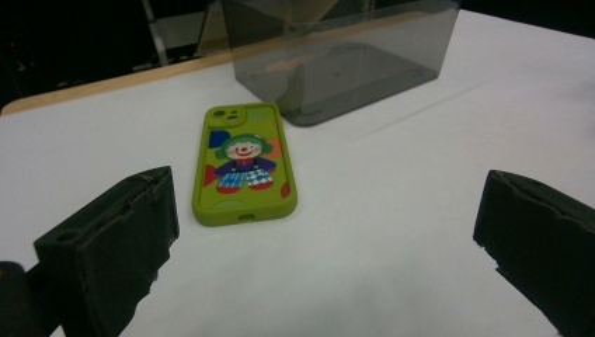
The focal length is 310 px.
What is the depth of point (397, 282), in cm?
18.0
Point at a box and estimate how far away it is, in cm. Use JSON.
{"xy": [329, 54], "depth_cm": 27.1}
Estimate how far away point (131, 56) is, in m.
1.49
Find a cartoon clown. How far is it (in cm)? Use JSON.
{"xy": [249, 169], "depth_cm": 24.4}
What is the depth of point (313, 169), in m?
0.26
